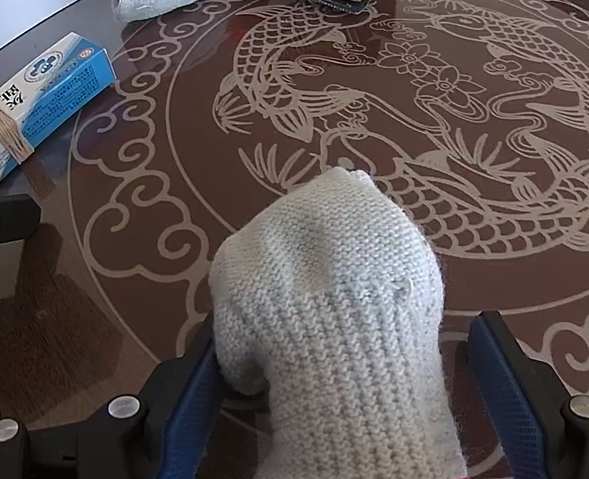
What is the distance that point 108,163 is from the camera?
0.602 feet

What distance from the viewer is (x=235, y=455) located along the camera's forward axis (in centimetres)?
11.2

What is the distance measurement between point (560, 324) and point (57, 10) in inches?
16.23

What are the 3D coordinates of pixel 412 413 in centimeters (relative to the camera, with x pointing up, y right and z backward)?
(-3.4, 2.2, -7.8)

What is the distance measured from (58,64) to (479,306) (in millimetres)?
224

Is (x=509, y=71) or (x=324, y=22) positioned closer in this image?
(x=509, y=71)

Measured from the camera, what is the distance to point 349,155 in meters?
0.169

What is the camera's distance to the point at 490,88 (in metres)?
0.186

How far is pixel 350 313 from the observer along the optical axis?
0.089m

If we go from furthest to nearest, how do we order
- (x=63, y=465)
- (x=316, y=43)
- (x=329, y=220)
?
(x=316, y=43), (x=329, y=220), (x=63, y=465)

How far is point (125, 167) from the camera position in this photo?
0.592 ft

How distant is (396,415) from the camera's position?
0.255 ft

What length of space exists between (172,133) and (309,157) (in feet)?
0.217

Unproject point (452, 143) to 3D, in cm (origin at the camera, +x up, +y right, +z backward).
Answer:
(3.9, 6.4, -16.8)

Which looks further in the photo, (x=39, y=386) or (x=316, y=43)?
(x=316, y=43)

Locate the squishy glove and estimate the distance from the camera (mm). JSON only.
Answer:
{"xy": [336, 345], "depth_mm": 86}

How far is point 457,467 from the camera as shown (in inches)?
2.90
